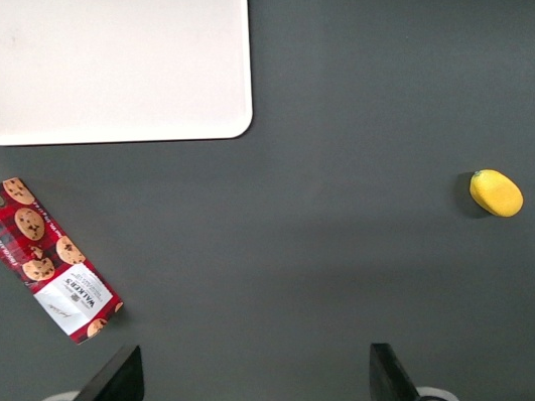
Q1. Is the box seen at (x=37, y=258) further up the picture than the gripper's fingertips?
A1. yes

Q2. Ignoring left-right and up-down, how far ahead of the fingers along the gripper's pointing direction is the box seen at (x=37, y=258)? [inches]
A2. ~13.1 in

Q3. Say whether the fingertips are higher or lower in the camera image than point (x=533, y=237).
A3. lower

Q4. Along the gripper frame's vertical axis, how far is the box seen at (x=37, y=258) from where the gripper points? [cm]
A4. 5.1 cm down

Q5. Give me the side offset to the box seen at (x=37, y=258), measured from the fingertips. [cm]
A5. 29.9 cm to the left

